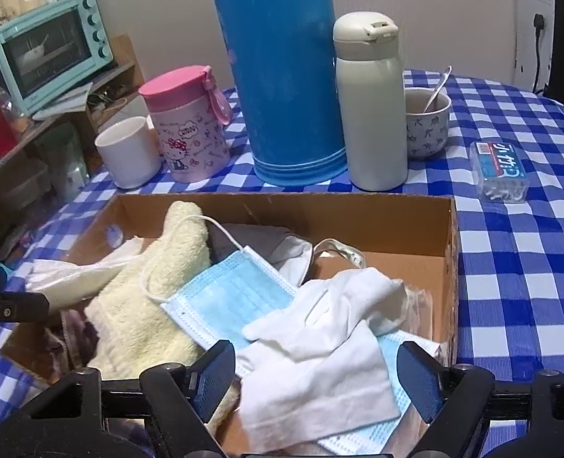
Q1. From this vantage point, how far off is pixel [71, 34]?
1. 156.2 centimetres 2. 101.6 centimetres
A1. 2

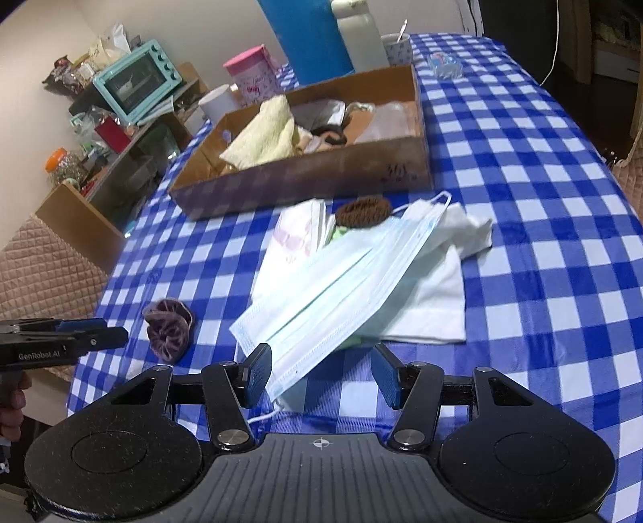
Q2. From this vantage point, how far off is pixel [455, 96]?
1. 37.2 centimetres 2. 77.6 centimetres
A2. 1

